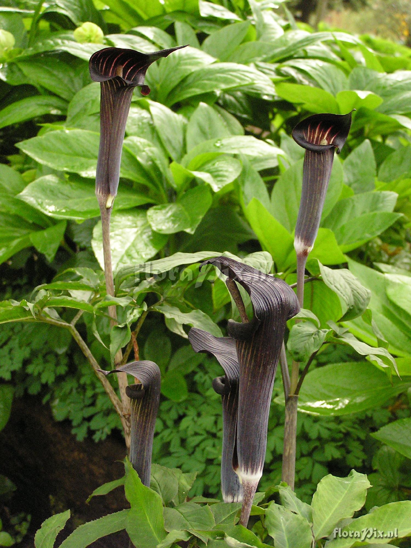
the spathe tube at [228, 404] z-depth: 47.4 centimetres
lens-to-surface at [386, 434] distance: 62.0 centimetres
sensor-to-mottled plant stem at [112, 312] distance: 54.0 centimetres
